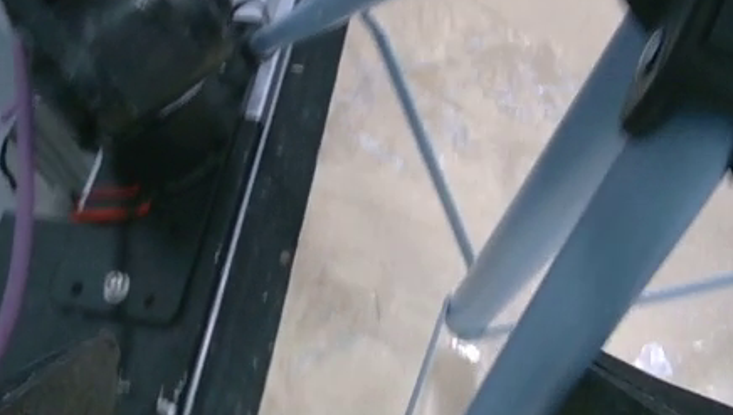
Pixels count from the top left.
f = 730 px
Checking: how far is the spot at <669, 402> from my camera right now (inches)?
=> I'd say 4.0 in.
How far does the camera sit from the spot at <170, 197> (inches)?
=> 15.6 in.
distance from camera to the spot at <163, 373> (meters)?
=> 0.357 m or so.
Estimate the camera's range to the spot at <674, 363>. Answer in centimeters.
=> It's about 35.0 cm away.
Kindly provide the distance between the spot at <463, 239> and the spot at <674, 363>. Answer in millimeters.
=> Around 115 mm.
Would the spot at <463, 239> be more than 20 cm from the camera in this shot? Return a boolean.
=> True
